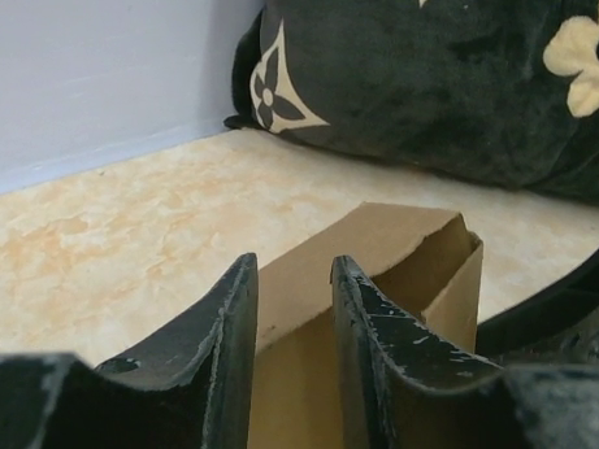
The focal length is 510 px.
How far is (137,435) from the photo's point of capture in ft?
0.16

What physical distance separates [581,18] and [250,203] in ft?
1.14

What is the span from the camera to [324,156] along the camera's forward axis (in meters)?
0.60

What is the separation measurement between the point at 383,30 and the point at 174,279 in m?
0.29

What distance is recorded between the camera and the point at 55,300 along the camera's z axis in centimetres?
41.9

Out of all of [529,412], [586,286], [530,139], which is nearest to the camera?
[529,412]

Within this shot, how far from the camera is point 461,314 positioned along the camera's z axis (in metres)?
0.24

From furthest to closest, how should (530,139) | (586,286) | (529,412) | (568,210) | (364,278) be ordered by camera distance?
(568,210)
(530,139)
(586,286)
(364,278)
(529,412)

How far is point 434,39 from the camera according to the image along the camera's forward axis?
441mm

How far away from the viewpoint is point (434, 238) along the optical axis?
23.2cm

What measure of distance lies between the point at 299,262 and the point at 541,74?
33.7 cm

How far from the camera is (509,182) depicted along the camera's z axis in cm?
54.6

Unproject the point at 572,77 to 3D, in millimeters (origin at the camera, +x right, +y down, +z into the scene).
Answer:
(243, -131, 443)

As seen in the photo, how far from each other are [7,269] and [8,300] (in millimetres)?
37

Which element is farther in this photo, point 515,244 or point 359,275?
point 515,244

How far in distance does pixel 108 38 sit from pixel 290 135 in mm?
220

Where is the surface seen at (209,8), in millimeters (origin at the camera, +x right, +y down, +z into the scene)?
(-100, -242, 555)

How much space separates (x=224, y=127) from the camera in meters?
0.63

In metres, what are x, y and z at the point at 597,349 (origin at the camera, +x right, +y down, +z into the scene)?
(0.104, 0.044, 0.178)

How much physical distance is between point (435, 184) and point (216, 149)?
0.26 meters

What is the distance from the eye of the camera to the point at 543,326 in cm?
24.4

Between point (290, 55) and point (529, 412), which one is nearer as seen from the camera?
point (529, 412)

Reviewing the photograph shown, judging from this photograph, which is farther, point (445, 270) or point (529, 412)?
point (445, 270)
